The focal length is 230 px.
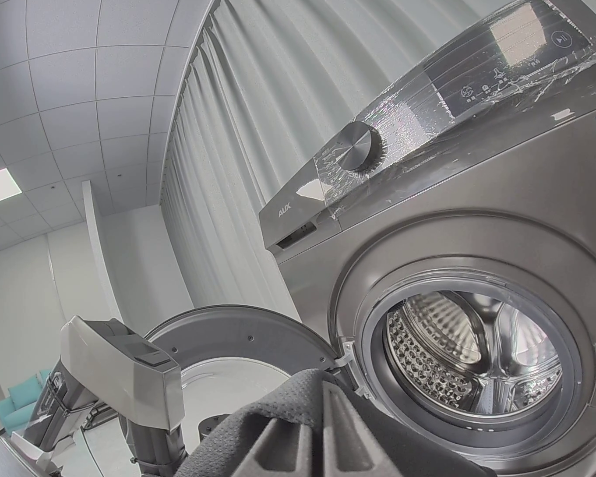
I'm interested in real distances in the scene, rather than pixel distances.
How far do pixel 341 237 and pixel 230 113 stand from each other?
59.01 inches

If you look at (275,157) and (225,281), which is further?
(225,281)

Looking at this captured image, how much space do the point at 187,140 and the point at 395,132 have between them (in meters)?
2.562

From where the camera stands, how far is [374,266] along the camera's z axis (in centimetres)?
30.2

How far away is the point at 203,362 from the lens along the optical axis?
325 mm

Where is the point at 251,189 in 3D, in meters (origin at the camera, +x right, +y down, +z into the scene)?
(-0.294, -0.310, 1.420)

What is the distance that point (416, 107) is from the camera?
0.649 feet

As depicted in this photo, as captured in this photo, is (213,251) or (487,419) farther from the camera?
(213,251)

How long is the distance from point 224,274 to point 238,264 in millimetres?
413

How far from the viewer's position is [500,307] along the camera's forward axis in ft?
1.212

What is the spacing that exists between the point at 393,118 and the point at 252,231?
136.1cm

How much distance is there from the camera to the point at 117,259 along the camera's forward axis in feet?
11.095

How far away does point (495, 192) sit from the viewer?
0.534 feet

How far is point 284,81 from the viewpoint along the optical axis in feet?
3.457

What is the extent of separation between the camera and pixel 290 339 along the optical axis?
35.5 cm

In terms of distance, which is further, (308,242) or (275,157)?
(275,157)

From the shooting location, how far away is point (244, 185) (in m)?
1.475

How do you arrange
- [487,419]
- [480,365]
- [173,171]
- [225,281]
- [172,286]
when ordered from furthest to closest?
[172,286] > [173,171] > [225,281] > [480,365] > [487,419]

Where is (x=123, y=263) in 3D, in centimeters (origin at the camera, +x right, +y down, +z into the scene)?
(-304.7, 37.1, 340.4)

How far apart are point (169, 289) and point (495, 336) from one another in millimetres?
4274

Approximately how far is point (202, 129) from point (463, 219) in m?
2.172

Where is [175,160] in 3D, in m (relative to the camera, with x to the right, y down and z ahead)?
(-1.576, -1.029, 2.717)

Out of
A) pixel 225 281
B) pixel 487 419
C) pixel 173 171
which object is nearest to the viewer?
pixel 487 419
